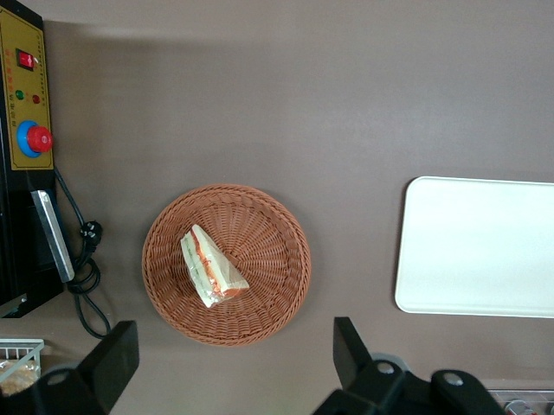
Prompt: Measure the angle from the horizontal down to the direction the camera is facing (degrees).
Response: 83

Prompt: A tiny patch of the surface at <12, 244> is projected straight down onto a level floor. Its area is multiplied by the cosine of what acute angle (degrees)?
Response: 90

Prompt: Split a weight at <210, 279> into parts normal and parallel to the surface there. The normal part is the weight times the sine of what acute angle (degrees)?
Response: 45

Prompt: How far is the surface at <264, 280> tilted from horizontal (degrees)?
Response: 3

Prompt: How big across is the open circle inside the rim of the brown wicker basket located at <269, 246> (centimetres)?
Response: 27.5

